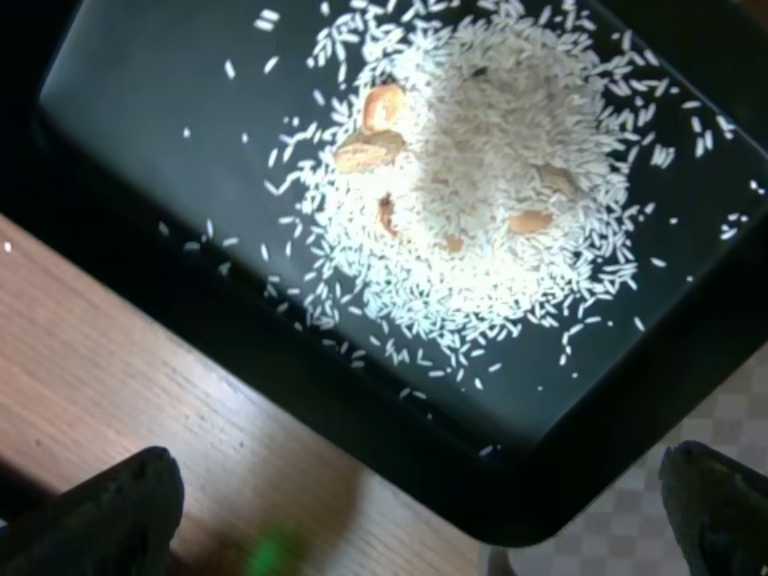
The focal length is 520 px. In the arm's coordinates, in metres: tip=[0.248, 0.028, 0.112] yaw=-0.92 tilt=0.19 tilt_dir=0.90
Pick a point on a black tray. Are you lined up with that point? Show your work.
Black tray: pixel (5, 143)
Where the gripper would land: (428, 292)
Error right in the image ~ -0.160 m
Error up in the image ~ 0.058 m
Image right, in the arm's axes = (cos(yaw), sin(yaw)) = (cos(-0.92), sin(-0.92)) = (0.606, -0.796)
Image up, in the arm's axes = (-sin(yaw), cos(yaw)) = (0.796, 0.606)
Move = error right * image right + error up * image up = -0.160 * (0.606, -0.796) + 0.058 * (0.796, 0.606) = (-0.051, 0.163) m
Target = tip + move = (0.248, 0.028) + (-0.051, 0.163) = (0.197, 0.191) m
Distance to move = sqrt((-0.051)**2 + 0.163**2) = 0.171 m
Lined up (within 0.02 m)? 0.171 >= 0.02, so no
